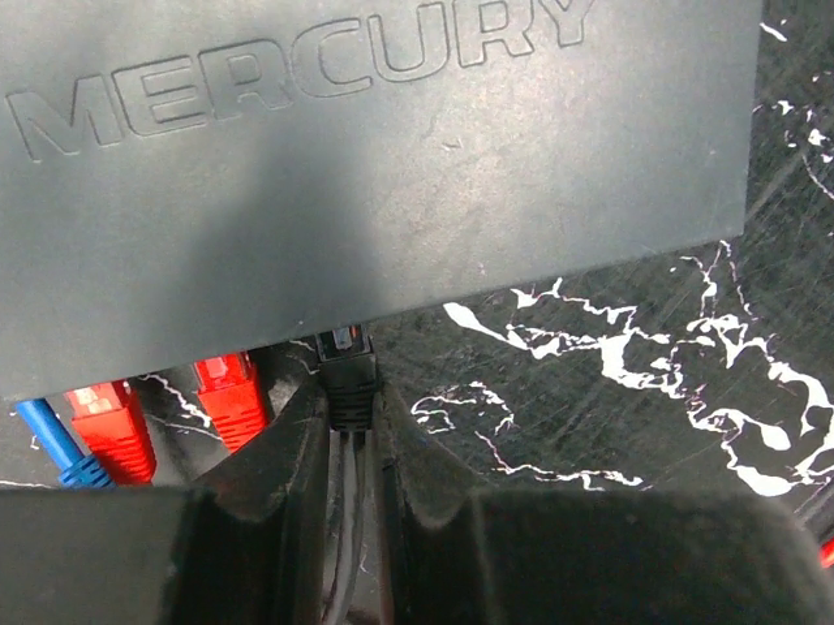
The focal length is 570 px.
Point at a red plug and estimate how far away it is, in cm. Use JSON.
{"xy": [110, 423], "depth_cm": 12.9}
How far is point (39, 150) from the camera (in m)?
0.096
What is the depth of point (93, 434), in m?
0.130
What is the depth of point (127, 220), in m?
0.102
